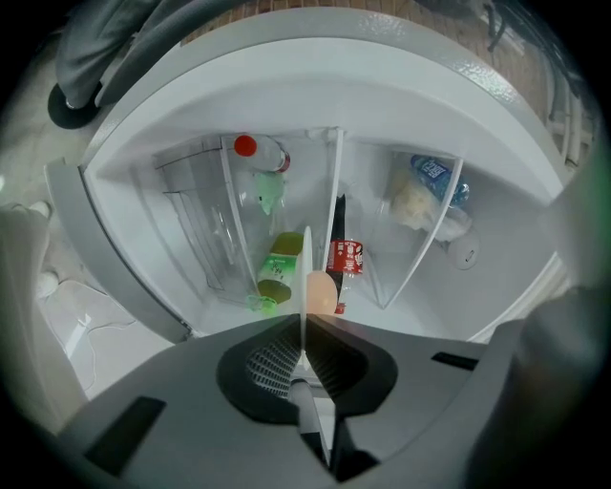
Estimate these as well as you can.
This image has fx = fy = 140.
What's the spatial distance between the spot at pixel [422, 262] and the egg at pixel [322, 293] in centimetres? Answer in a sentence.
distance from the spot at pixel [422, 262] to the egg at pixel [322, 293] is roughly 54.4 cm

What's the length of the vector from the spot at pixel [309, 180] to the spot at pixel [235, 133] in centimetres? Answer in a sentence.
Measured point to point, the spot at pixel [309, 180] and the spot at pixel [235, 133] are 31.2 cm apart.

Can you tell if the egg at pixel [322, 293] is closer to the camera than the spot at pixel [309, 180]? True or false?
True

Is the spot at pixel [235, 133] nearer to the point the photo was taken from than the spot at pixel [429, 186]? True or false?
True

